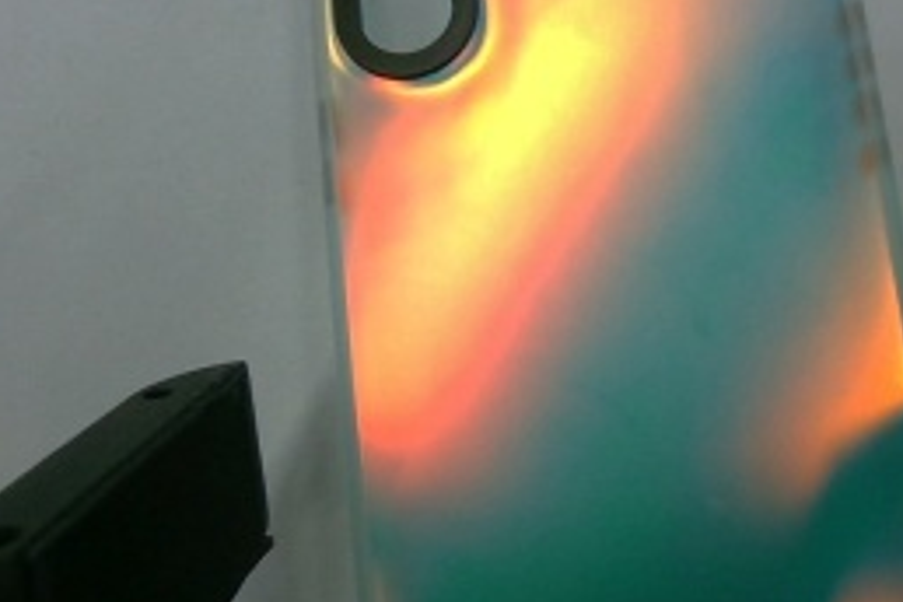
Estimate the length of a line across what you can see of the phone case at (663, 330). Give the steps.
True size ≈ 7.5 cm
Edges: (348, 358), (899, 310)
Size in pixels = √((899 − 348)² + (358 − 310)²) = 553 px
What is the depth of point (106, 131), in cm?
11.7
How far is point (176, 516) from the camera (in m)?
0.07
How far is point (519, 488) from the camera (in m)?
0.09
